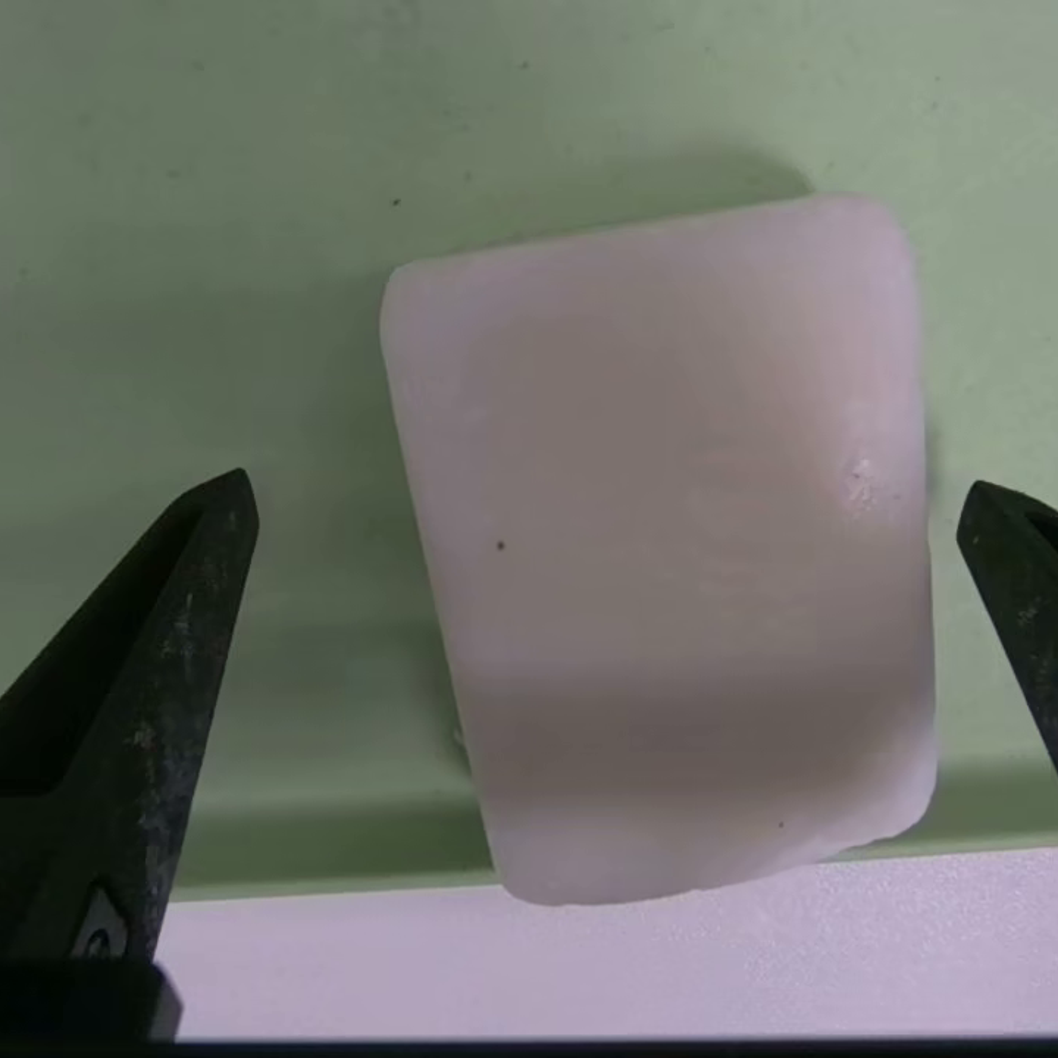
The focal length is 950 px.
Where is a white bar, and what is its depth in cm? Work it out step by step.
Position in the image: (666, 544)
Endpoints: (634, 225), (745, 879)
Size in the image = √((745 − 634)² + (879 − 225)²) = 663 px
Physical size ≈ 8.2 cm
Distance = focal length × physical size / size in the image = 950 × 8.2 / 663 = 11.7 cm
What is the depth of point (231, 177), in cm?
12.1
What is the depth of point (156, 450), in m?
0.131
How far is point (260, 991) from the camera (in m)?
0.161
